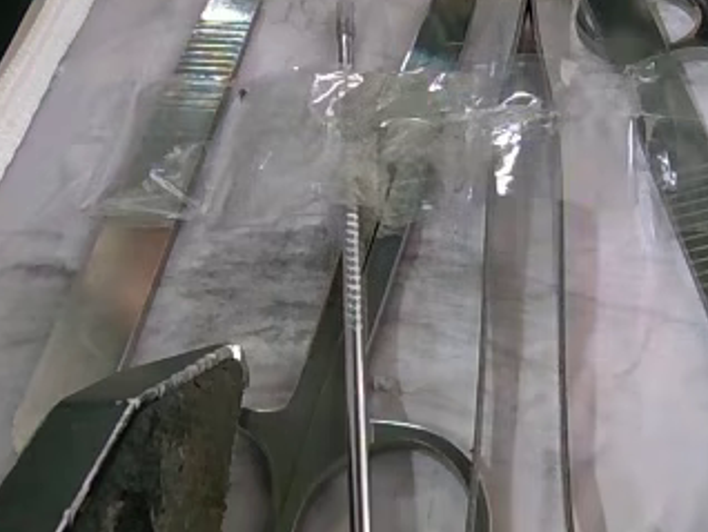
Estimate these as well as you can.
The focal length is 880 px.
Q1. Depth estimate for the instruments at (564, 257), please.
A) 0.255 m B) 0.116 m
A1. B)

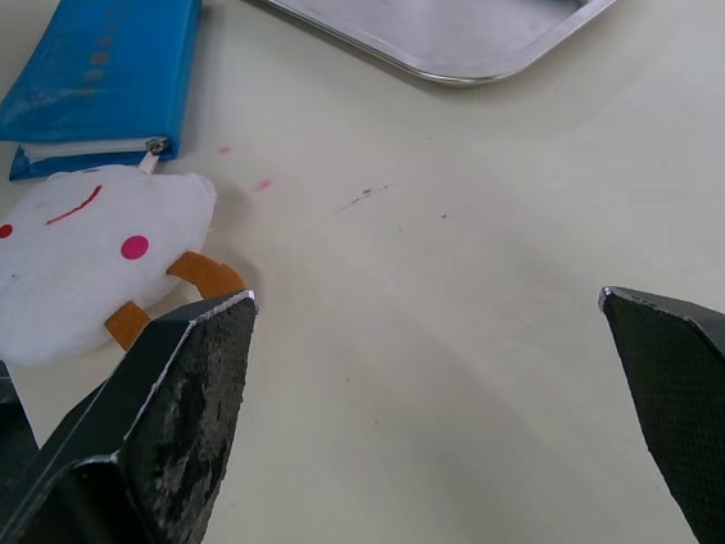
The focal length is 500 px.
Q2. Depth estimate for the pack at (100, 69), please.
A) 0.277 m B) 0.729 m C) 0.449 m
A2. A)

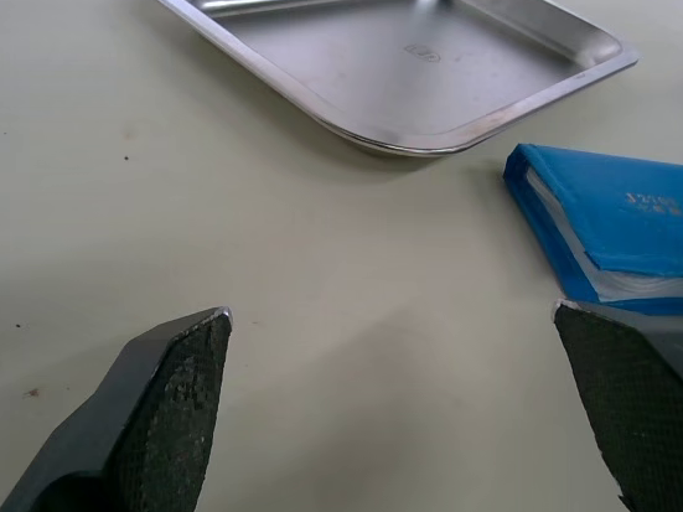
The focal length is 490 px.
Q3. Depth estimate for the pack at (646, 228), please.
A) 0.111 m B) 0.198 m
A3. B)

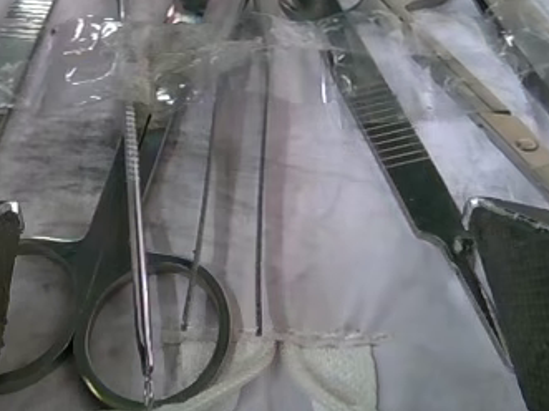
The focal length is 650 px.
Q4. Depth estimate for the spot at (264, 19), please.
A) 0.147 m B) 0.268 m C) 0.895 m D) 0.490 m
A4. A)

